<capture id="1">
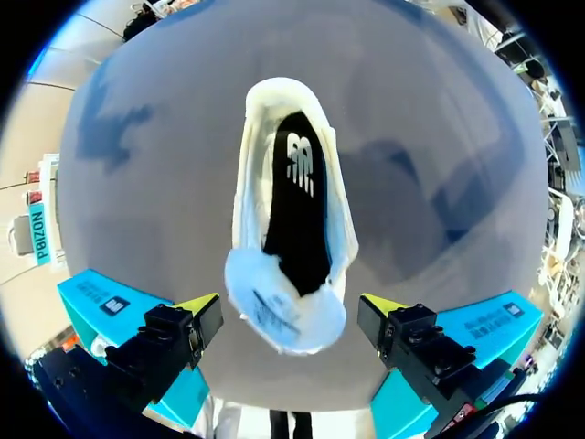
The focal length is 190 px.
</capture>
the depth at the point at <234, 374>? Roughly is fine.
29 cm.
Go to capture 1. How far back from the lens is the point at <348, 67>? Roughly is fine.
18 cm.
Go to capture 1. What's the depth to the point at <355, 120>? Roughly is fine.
20 cm.
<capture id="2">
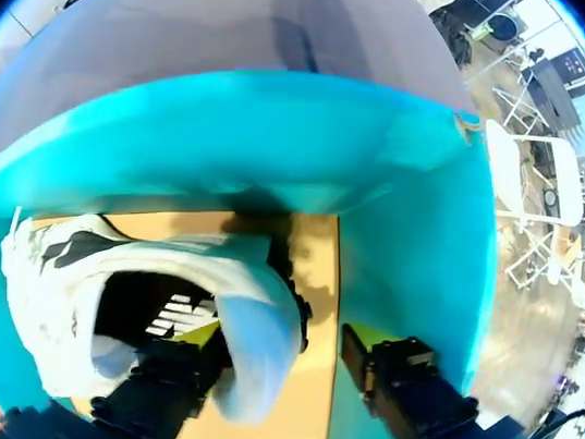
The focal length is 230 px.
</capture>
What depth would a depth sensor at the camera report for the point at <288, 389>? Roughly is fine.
17 cm.
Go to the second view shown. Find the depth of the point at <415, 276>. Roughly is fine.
8 cm.
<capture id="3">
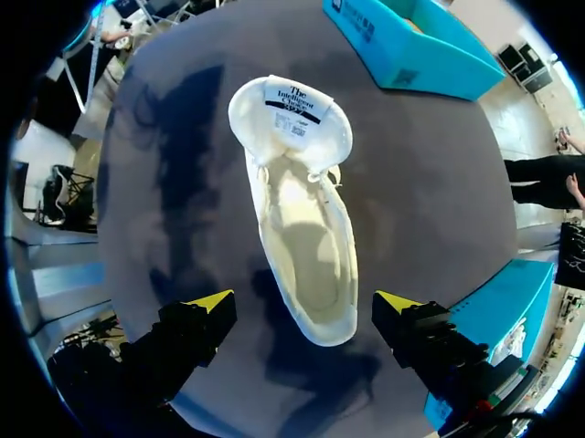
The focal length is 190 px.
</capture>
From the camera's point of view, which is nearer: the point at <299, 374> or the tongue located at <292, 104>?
The tongue located at <292, 104>.
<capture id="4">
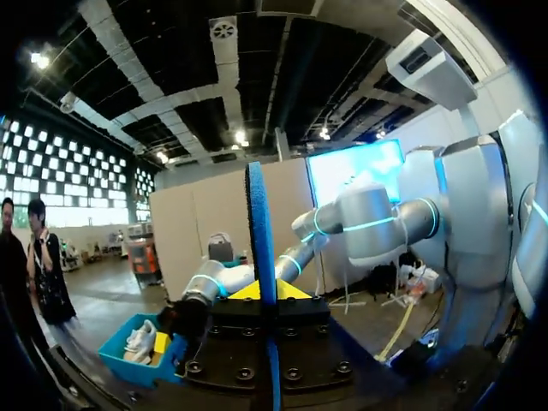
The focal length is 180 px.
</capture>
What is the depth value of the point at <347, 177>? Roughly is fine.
173 cm.
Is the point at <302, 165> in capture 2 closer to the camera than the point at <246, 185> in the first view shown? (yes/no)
Yes.
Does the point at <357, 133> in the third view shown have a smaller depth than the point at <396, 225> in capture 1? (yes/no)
No.
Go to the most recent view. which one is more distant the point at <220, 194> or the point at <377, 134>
The point at <377, 134>.
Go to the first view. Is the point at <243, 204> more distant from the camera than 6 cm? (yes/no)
Yes.
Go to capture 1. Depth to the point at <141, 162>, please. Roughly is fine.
23 cm.
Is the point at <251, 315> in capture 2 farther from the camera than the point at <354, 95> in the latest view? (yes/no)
No.
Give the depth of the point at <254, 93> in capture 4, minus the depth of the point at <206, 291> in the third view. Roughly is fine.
430 cm.
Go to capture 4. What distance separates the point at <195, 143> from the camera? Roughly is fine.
605 cm.
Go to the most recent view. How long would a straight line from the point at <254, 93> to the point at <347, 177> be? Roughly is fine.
437 cm.
